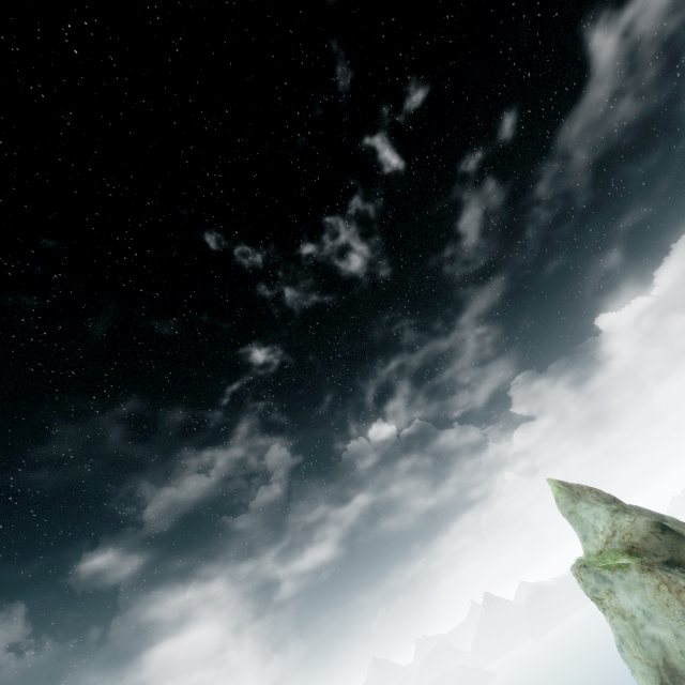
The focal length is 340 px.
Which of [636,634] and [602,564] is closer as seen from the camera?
[636,634]

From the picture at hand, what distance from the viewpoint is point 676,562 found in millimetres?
27656

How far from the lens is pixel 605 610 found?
2875 centimetres

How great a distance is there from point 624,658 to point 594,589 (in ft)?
14.6

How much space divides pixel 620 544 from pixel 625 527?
1.54m

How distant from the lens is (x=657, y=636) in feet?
84.3

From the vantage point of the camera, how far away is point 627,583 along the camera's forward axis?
28016mm

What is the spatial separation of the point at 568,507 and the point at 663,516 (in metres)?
13.9

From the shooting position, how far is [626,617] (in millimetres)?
27453

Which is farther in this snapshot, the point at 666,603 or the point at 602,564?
the point at 602,564

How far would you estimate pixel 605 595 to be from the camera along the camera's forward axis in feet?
95.0

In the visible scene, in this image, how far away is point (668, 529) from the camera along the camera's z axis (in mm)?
28562

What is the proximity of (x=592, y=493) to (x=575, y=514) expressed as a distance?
3659mm

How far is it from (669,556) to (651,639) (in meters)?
6.36

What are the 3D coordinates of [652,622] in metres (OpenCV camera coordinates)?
(23.65, 21.36, 26.14)

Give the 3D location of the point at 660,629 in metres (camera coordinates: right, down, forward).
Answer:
(23.84, 21.51, 25.64)

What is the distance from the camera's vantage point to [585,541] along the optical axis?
105 ft

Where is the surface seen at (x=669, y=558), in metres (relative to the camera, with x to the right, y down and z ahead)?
(26.58, 17.53, 27.84)

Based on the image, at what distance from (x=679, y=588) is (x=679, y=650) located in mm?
3976

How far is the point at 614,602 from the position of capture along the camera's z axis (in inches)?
1117
